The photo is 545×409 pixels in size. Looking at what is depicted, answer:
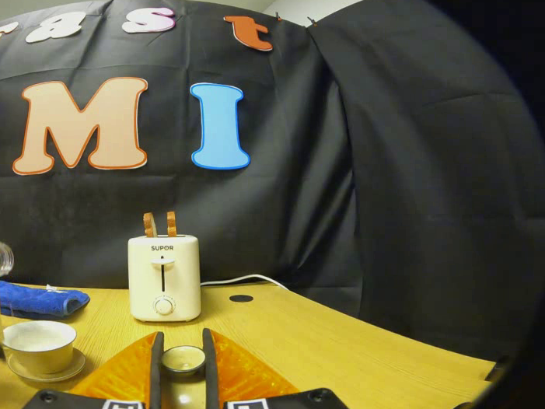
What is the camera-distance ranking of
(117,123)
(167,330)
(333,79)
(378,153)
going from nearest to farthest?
(167,330), (117,123), (378,153), (333,79)

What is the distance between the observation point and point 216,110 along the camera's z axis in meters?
0.701

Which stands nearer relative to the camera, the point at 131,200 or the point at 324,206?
the point at 131,200

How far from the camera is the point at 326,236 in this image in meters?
0.744

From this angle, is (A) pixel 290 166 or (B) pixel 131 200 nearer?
(B) pixel 131 200

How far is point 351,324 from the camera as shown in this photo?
391 millimetres

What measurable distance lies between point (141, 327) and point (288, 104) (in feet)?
2.709

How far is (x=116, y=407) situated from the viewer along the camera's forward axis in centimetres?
4.4

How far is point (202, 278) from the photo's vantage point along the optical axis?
64.7cm

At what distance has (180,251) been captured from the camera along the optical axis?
387mm

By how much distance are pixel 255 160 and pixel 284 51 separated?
24.55 inches

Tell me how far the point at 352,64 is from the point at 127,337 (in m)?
1.133

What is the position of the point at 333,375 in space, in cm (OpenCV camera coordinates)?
(9.4, 21.5, 22.7)

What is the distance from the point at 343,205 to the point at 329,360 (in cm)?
55.1

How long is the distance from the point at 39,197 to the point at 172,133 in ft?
1.416

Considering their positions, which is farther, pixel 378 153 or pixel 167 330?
pixel 378 153

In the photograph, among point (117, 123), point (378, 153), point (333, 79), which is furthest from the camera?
point (333, 79)

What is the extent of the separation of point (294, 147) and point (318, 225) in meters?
0.270

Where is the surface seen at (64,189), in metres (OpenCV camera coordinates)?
(-0.535, -0.061, 0.489)

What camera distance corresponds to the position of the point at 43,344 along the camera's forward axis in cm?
13.6

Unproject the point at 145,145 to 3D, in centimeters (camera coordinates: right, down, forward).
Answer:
(-33.1, -19.3, 60.1)

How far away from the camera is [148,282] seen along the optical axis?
0.363 metres

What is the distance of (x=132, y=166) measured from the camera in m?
0.580
